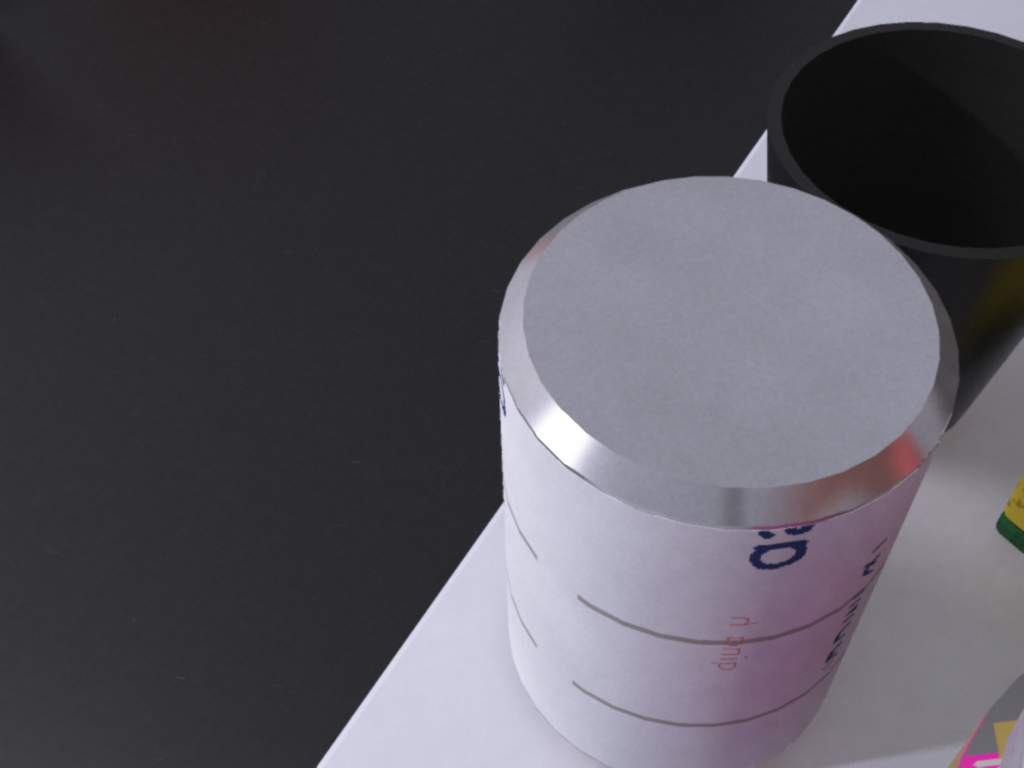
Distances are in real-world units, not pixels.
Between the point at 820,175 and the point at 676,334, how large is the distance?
0.135m

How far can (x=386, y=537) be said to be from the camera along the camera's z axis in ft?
3.879

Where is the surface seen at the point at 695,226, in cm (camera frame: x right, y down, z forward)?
(3.1, -2.7, 20.7)

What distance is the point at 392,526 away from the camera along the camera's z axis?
1.190 metres

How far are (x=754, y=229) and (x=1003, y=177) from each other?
125 mm

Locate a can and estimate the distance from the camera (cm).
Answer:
[707, 460], 17.7 cm

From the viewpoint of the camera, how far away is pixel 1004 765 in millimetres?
145

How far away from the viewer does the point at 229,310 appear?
137.0 cm

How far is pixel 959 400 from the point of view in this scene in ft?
0.969

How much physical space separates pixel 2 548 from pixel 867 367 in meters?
1.148

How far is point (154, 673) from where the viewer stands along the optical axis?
109.8 cm

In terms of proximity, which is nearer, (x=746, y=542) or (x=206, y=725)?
(x=746, y=542)

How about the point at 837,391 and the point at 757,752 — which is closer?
the point at 837,391

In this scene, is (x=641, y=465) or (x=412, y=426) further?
(x=412, y=426)

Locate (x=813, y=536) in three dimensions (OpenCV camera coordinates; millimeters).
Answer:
(44, 22, 179)

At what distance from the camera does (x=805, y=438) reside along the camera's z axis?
0.179 meters

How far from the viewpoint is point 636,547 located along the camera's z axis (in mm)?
186

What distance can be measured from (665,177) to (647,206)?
131.5cm
